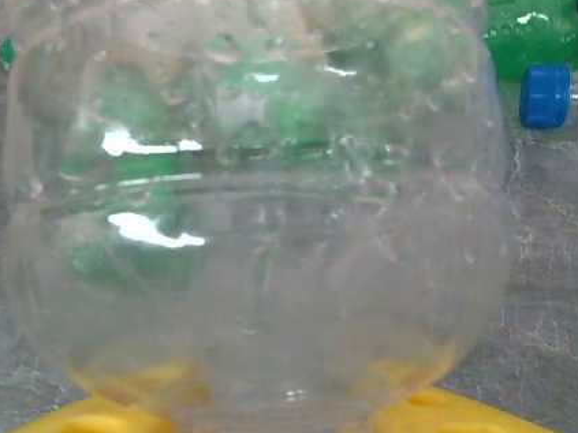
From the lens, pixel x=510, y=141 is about 29.3 cm away.
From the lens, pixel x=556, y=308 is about 23.9 cm away.
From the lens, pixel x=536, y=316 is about 23.9 cm away.
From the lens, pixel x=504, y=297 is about 24.8 cm away.
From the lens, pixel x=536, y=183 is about 27.5 cm away.
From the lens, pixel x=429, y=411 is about 7.6 cm away.
